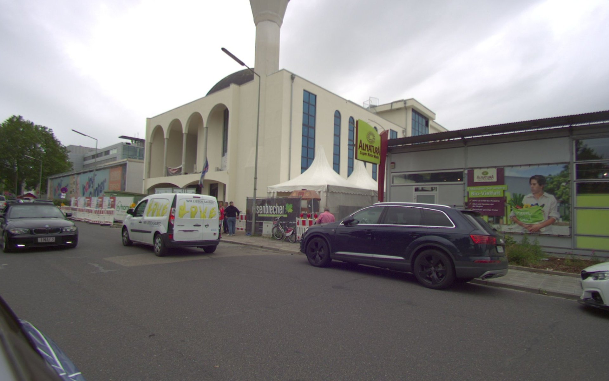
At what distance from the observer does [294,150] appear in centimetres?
2490

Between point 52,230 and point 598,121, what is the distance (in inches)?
741

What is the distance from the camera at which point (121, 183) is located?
44404mm

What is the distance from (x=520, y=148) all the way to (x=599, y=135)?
2392 millimetres

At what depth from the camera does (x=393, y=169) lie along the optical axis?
17.0 m

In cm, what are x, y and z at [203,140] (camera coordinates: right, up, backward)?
(-1024, 505, -3371)

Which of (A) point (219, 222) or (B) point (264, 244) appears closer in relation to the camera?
(A) point (219, 222)

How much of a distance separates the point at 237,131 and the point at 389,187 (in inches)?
608

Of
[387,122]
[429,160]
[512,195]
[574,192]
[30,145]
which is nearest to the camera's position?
[574,192]

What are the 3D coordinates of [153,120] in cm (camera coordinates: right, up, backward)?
(-1774, 815, -3842)

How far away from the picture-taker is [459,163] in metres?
14.8

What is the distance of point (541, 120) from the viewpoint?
12.7 metres

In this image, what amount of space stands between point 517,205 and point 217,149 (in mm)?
26108

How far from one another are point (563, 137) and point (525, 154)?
4.34ft

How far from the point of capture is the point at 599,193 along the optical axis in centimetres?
1173

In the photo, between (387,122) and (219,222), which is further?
(387,122)

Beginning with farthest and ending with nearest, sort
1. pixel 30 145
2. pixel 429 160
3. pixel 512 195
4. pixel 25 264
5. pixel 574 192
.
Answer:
pixel 30 145 > pixel 429 160 > pixel 512 195 > pixel 574 192 > pixel 25 264

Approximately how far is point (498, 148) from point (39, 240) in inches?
674

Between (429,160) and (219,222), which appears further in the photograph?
(429,160)

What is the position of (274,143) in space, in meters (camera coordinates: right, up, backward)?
(-1.91, 3.45, -24.33)

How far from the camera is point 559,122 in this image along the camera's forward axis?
12253mm

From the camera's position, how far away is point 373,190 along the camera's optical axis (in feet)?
71.6

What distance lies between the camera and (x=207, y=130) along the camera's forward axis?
33.1 m
